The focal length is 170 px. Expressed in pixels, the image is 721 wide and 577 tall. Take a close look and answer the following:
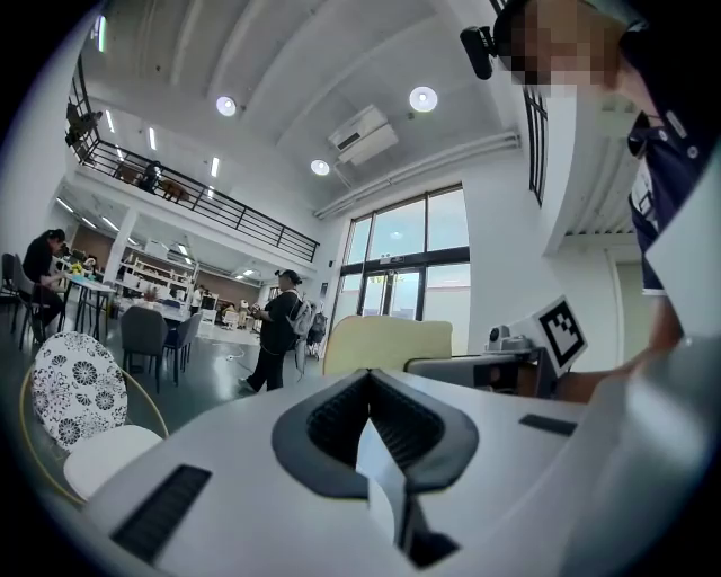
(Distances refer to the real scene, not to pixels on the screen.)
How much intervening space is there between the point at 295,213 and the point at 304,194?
0.73m

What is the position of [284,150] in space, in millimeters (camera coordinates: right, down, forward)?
(-2249, -4000, 3903)

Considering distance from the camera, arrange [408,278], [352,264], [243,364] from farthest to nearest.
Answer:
[352,264] → [408,278] → [243,364]

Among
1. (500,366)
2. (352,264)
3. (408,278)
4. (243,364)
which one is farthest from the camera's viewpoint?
(352,264)

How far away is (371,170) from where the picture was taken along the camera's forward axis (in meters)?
4.25

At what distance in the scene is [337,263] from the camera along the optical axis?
4.64 meters

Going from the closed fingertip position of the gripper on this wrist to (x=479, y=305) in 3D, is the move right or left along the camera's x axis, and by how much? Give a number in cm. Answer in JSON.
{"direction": "right", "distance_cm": 173.7}

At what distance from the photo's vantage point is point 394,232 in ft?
13.04

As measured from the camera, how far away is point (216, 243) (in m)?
3.28

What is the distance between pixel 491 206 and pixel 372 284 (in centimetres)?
291.1

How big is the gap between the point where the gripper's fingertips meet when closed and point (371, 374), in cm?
1.0

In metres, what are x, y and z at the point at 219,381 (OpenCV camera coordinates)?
(-1.790, 1.183, 1.598)

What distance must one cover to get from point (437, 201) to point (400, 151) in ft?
5.43

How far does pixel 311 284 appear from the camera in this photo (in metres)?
5.04

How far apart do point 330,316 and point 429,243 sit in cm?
303.3

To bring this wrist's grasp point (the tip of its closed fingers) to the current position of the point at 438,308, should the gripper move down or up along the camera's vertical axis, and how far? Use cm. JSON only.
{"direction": "down", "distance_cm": 32.3}

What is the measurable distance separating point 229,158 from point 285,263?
3487 millimetres

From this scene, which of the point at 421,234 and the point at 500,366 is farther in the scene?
the point at 421,234

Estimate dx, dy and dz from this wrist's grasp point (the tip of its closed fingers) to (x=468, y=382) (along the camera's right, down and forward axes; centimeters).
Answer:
(8.8, 3.3, 1.8)

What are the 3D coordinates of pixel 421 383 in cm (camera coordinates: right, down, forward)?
(3.1, 5.0, 7.9)

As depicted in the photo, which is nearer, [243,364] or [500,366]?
[500,366]

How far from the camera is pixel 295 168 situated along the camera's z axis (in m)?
4.51

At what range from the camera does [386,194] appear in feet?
13.17

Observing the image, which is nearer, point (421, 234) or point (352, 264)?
point (421, 234)

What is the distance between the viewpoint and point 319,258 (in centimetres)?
513.9

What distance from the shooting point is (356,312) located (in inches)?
159.82

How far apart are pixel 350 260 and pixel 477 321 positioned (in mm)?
3448
